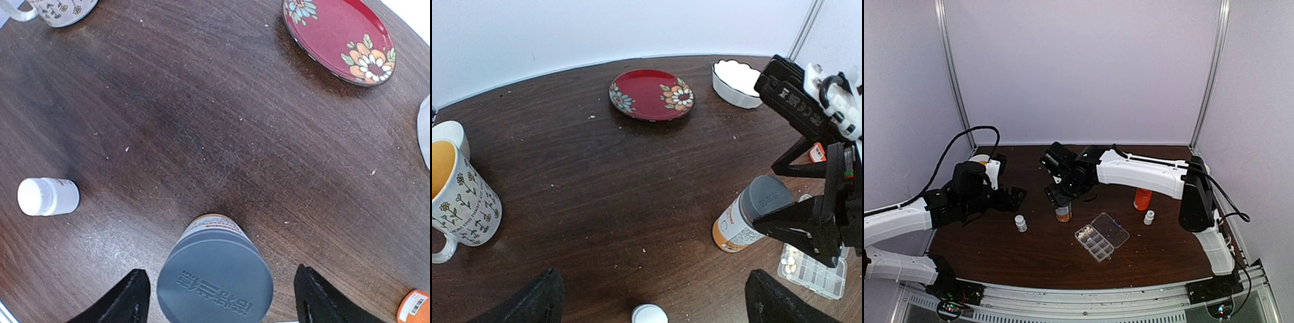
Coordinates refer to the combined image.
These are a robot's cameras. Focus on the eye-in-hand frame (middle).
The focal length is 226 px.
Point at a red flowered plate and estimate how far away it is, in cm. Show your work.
Pixel: (651, 94)
Opposite edges: (608, 95), (694, 95)
Size in pixels = 694 - 608 = 86 px
Actual size ≈ 15.8 cm
Depth = focal length × actual size / size in pixels = 226 × 15.8 / 86 = 41.5 cm
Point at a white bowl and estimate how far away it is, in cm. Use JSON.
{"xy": [738, 81], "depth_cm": 47.2}
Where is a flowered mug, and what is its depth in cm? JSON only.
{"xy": [462, 196], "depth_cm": 17.0}
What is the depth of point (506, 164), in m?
0.30
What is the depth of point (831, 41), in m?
0.54
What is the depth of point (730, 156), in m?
0.36
